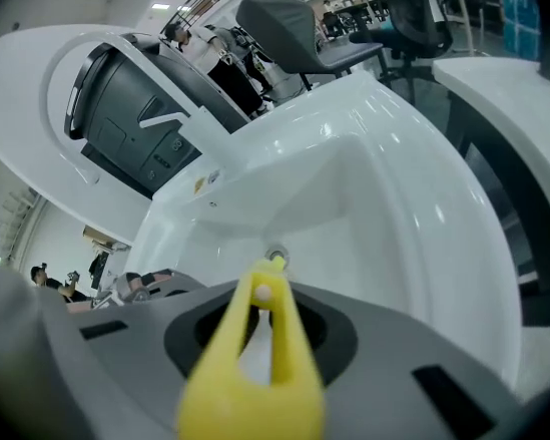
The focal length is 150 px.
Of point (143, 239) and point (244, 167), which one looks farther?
point (143, 239)

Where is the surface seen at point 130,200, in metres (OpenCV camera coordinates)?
(-0.716, -0.082, 0.568)

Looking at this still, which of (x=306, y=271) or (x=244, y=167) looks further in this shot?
(x=306, y=271)

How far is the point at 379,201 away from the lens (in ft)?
0.39

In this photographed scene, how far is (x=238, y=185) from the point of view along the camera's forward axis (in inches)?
10.09

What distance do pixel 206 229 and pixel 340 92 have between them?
16.06 inches

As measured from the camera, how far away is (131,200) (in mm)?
573

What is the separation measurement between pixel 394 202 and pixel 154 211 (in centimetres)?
61.1

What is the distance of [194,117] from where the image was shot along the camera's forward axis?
0.17 m

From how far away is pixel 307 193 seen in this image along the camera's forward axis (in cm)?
24.3

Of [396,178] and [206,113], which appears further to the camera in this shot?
[206,113]

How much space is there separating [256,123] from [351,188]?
196mm

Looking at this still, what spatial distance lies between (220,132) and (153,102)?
468 mm

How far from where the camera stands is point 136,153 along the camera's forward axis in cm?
47.2

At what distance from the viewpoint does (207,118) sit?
177 mm

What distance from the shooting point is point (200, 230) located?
0.37 meters

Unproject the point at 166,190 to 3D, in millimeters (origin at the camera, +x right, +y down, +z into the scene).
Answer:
(-353, -91, 422)
